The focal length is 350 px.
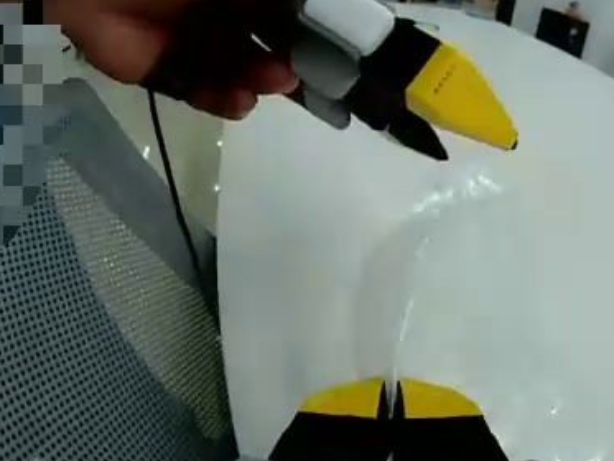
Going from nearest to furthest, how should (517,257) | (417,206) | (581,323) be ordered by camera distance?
(581,323) < (517,257) < (417,206)

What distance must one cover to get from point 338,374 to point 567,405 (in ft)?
0.473

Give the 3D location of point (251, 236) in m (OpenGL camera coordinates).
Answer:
(-0.044, -0.005, -0.271)

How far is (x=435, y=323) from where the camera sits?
0.684 ft

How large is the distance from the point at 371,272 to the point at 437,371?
0.084m

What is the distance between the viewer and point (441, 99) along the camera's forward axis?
103 millimetres

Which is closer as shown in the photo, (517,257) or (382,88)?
(382,88)

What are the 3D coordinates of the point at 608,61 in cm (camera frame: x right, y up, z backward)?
(178.2, 103.7, -134.4)

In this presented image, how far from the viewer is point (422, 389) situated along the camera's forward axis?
0.312 feet

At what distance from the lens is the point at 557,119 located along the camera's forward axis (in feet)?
1.479

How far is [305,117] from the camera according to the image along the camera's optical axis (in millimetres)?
416

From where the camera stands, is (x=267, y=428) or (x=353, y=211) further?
(x=353, y=211)

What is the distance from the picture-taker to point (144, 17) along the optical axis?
0.407 feet

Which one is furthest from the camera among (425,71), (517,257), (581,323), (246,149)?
(246,149)

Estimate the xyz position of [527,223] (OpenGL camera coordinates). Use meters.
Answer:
(0.198, 0.004, -0.272)

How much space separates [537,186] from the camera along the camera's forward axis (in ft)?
1.024

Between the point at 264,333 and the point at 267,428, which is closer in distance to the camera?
the point at 267,428

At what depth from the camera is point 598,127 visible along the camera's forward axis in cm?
44.5

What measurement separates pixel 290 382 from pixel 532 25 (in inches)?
100.84

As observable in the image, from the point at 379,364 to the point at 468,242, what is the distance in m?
0.130

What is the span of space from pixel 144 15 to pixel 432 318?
0.234 meters

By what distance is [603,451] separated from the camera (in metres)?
0.121

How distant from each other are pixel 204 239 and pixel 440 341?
189 millimetres
